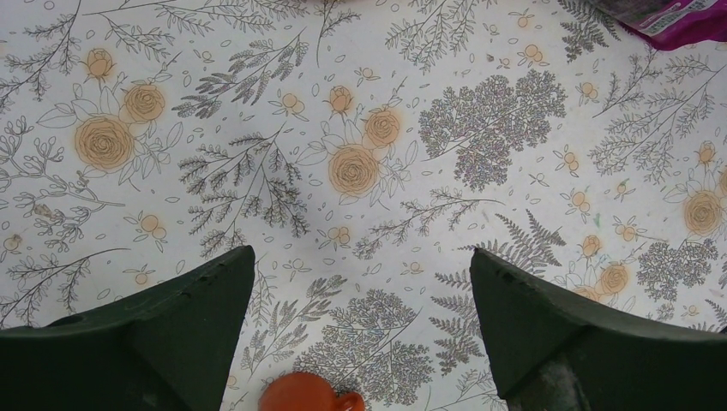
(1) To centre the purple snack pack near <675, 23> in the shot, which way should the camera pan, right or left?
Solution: Right.
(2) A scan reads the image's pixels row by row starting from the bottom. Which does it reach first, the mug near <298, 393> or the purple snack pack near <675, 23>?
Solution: The mug.
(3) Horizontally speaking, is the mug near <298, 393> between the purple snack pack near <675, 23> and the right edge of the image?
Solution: No.
